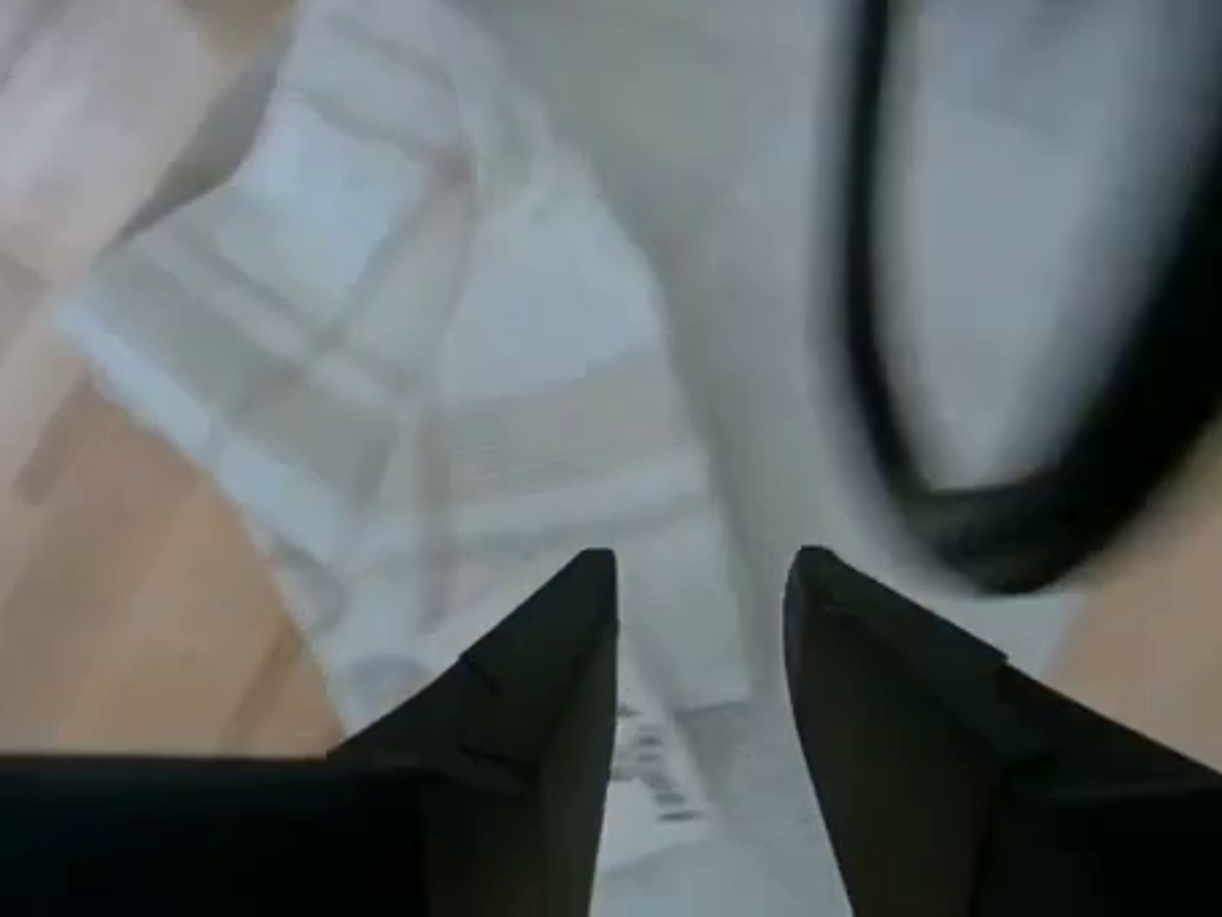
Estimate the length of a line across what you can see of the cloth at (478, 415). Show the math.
True size ≈ 11.5 cm
Endpoints: (274, 564), (654, 289)
Apparent size = √((654 − 274)² + (564 − 289)²) = 469 px
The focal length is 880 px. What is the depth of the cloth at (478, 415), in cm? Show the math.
Distance = focal length × true size ÷ apparent size = 880 × 11.5 ÷ 469 = 21.6 cm
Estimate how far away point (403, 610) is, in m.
0.202
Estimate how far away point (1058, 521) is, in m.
0.170
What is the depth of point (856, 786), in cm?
8.0
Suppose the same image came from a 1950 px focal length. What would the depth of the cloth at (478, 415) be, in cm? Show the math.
Distance = focal length × true size ÷ apparent size = 1950 × 11.5 ÷ 469 = 47.8 cm
